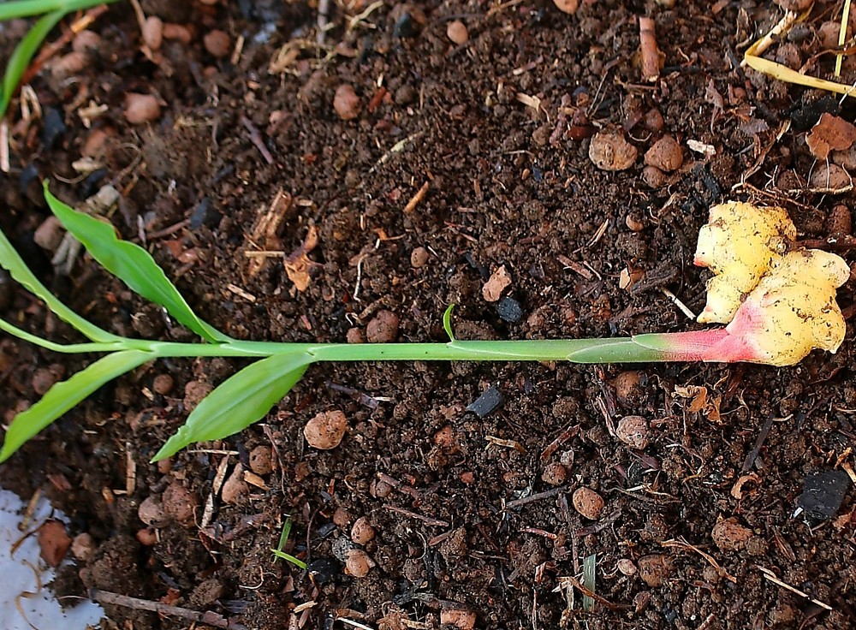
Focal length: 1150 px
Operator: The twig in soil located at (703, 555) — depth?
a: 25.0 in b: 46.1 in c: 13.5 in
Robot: c: 13.5 in
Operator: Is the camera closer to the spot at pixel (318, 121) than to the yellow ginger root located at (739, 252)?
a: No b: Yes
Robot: a: No
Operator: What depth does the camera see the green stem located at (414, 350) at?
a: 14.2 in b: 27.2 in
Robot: a: 14.2 in
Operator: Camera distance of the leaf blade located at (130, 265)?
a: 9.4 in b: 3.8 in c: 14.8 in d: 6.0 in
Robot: c: 14.8 in
